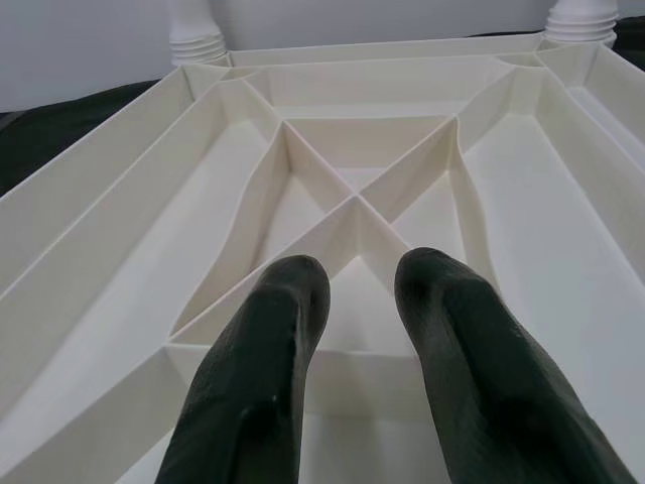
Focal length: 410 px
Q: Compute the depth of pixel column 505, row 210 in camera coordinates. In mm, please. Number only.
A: 209
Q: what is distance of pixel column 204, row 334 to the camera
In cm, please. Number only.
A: 13.7
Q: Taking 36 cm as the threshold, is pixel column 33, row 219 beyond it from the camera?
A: no
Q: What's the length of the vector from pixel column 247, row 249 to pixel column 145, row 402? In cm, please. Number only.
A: 8.4
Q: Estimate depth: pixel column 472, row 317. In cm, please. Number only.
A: 6.7
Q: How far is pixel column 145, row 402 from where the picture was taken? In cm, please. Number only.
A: 12.8
